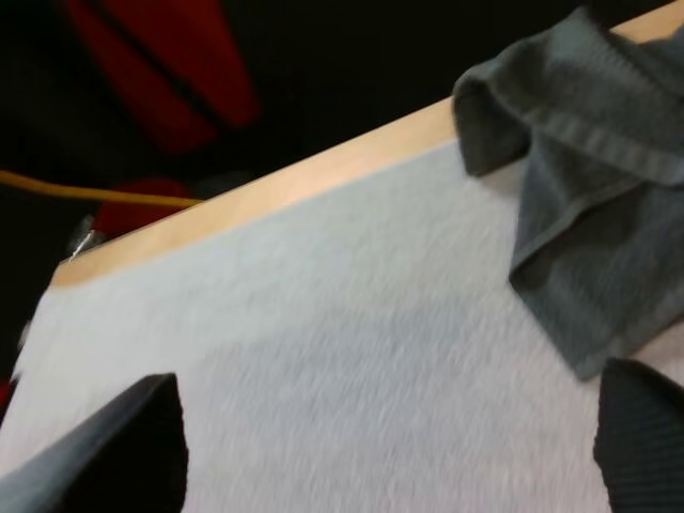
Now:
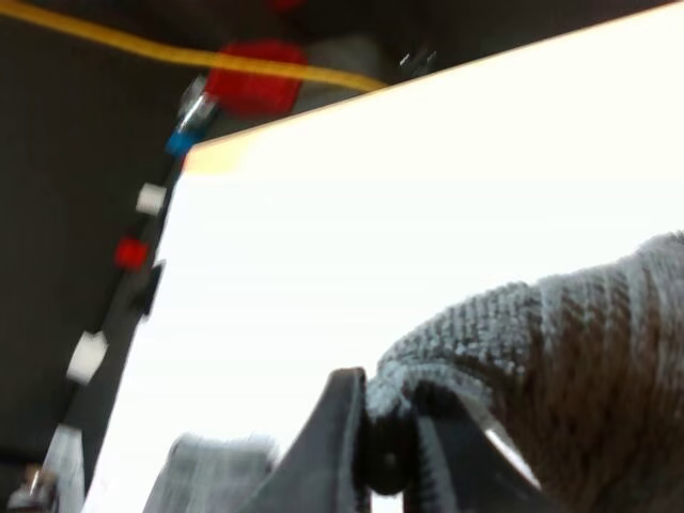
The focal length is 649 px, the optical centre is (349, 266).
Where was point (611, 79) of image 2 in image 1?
[388, 157]
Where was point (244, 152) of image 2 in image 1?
[105, 254]
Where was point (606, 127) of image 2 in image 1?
[384, 191]
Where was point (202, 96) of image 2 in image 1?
[89, 234]
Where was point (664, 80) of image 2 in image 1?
[423, 152]
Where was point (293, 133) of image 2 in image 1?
[148, 231]
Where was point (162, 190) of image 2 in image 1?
hidden
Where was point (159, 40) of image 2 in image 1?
[48, 181]
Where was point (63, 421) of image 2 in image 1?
out of view
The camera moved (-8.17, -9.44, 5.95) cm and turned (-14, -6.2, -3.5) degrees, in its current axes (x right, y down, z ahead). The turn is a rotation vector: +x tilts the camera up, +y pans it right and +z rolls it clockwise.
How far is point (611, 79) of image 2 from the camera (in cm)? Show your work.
Same point in image 1: (388, 157)
Lens distortion: small
Without the rotation = (388, 157) rotated by (14, 6.2, 3.5) degrees = (478, -14)
Parallax in x = 478 − 611 = -133 px
Pixels from centre = 478 − 349 = 129 px
Depth = (focal length × move right − pixels from centre × move ahead) / parallax = (649 × (-8.17) − 129 × 5.95) / (-133) = (-5302.33 − 767.55) / (-133) = -6069.88 / (-133) = 45.6 cm
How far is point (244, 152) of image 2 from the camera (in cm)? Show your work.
Same point in image 1: (105, 254)
Lens distortion: small
Without the rotation = (105, 254) rotated by (14, 6.2, 3.5) degrees = (181, 81)
Parallax in y = 81 − 152 = -71 px
Pixels from centre = 81 − 266 = -185 px
Depth = (focal length × move down − pixels from centre × move ahead) / parallax = (649 × (-9.44) − (-185) × 5.95) / (-71) = (-6126.56 − (-1100.75)) / (-71) = -5025.81 / (-71) = 70.8 cm
